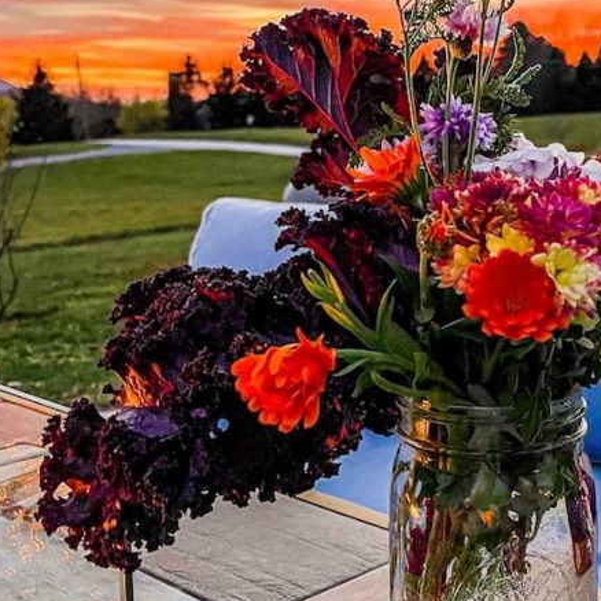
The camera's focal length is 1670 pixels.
Query: What's the z-distance of the purple ornamental kale at (x=190, y=415) from the camera (centimetres)?
Result: Close to 72.5cm.
Query: the depth at the glass mason jar at (x=494, y=590) (centimetres)?
Result: It's about 74.6cm away.
Query: What is the depth value of the flower bouquet (centimetres)?
Result: The camera is 73.6cm from the flower bouquet.
